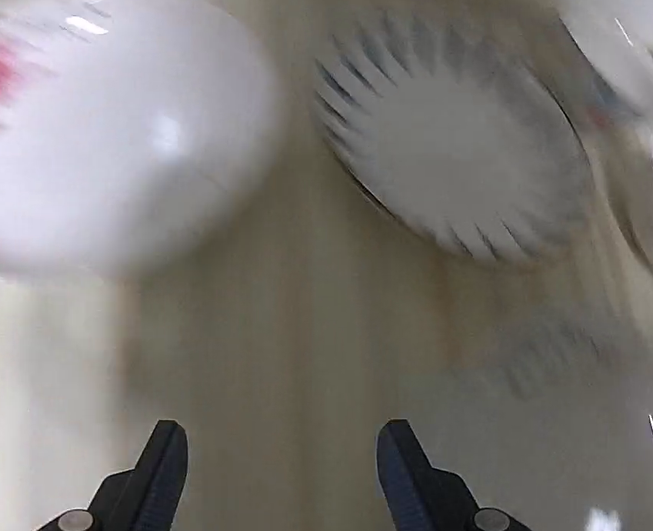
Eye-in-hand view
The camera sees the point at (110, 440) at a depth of 21.6 centimeters.
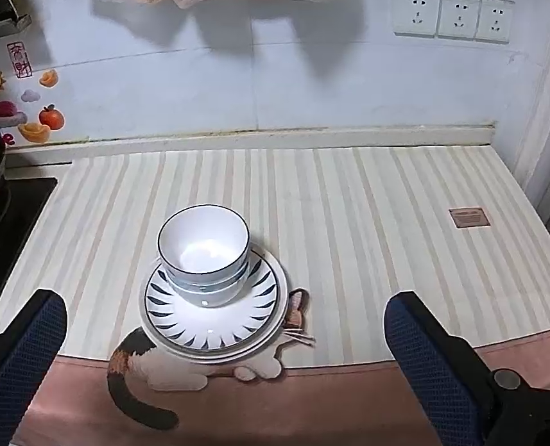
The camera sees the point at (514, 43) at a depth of 64.1 centimeters.
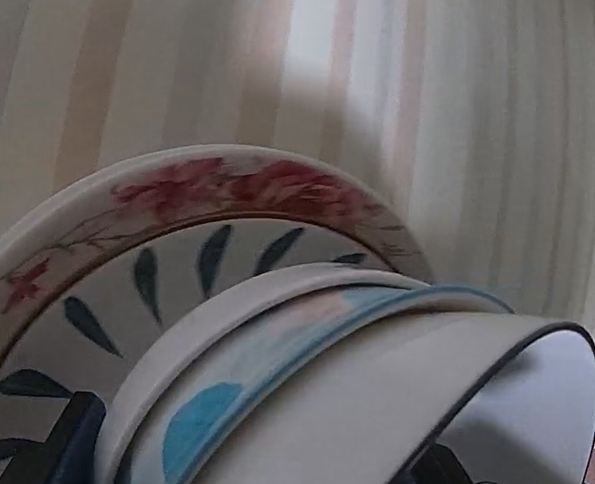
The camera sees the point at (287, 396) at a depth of 7.8 centimeters.
